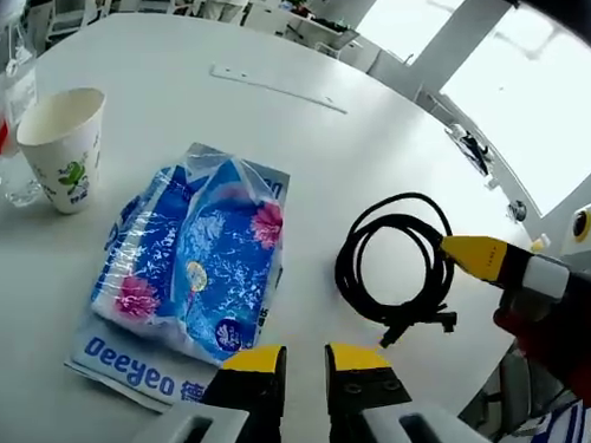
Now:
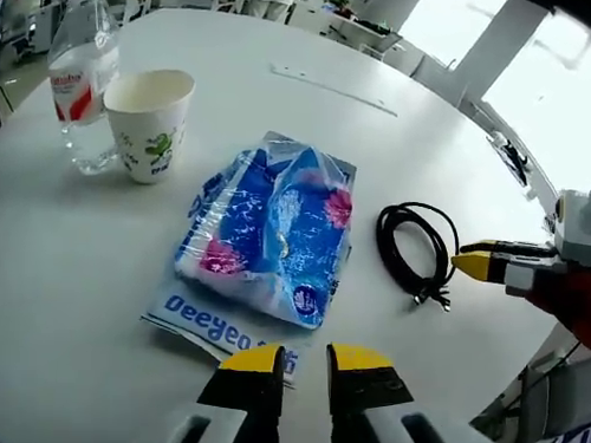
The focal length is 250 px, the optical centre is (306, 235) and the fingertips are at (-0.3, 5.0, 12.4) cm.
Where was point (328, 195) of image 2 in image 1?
[255, 211]
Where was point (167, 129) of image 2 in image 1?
[76, 156]
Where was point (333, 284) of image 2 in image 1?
[262, 313]
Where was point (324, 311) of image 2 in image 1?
[252, 344]
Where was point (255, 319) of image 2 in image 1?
[176, 359]
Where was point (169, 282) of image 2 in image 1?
[90, 323]
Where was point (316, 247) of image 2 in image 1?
[240, 273]
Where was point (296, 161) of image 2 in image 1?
[213, 177]
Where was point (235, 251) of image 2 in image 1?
[150, 285]
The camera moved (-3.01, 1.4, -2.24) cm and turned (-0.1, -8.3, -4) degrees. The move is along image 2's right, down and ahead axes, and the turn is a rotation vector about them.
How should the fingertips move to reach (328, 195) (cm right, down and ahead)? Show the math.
In image 1: (255, 211)
Lens distortion: small
Corrected for the turn = (255, 211) rotated by (0.1, 8.3, 4) degrees = (294, 209)
Shift in x = 294 - 328 = -34 px
Pixels from centre = 294 - 306 = -12 px
Depth = (focal length * move right - pixels from centre * move ahead) / shift = (250 * (-3.01) - (-12) * (-2.24)) / (-34) = (-752.5 - 26.88) / (-34) = -779.38 / (-34) = 22.9 cm
Right of the camera = (x - centre x) * depth / focal length = (328 - 306) * 22.9 / 250 = 2.0 cm
Down from the camera = (y - centre y) * depth / focal length = (195 - 235) * 22.9 / 250 = -3.7 cm
From the fingertips = (right, down, depth) - fingertips = (2.0, -3.7, 22.9) - (-0.3, 5.0, 12.4) = (2.3, -8.7, 10.5) cm
Would the fingertips close on that exact spot? no
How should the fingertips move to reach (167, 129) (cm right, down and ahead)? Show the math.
In image 1: (76, 156)
Lens distortion: too large to triangulate
Estimated depth: about 14.6 cm
Right of the camera: about -9.9 cm
Down from the camera: about -7.6 cm
From the fingertips = (right, down, depth) - fingertips = (-9.9, -7.6, 14.6) - (-0.3, 5.0, 12.4) = (-9.6, -12.6, 2.2) cm
Would the fingertips close on that exact spot? no
